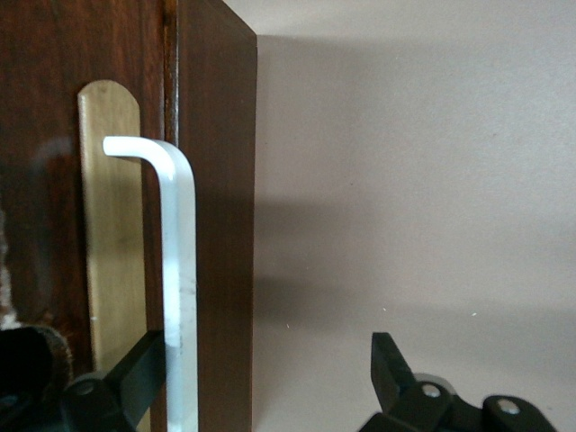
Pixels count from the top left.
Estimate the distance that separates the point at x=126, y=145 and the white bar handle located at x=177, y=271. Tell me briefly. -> Roughly 5cm.
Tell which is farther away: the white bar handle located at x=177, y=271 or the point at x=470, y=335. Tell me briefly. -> The point at x=470, y=335 sits farther back.
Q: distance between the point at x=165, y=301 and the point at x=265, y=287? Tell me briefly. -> Estimated: 17cm.
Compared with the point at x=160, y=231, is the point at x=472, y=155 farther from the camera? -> Yes
